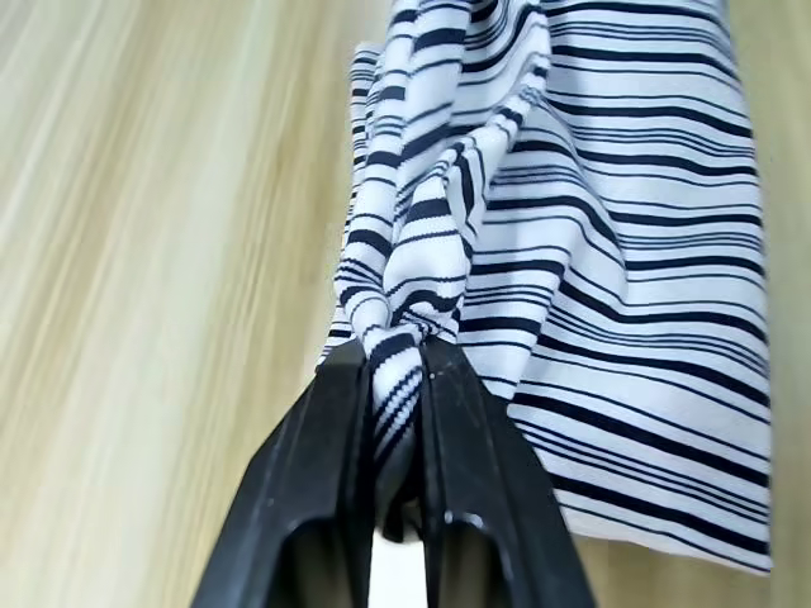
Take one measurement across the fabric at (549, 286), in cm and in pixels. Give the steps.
Actual size ≈ 12.7 cm
Endpoints: (336, 286), (763, 286)
Apparent size = 763 - 336 = 427 px
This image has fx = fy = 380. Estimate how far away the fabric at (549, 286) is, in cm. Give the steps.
Distance from the camera = focal length × actual size / apparent size = 380 × 12.7 / 427 = 11.3 cm
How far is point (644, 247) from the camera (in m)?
0.124
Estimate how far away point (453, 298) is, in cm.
9.3
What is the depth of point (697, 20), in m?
0.138
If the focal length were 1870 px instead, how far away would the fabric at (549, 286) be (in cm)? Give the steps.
Distance from the camera = focal length × actual size / apparent size = 1870 × 12.7 / 427 = 55.6 cm
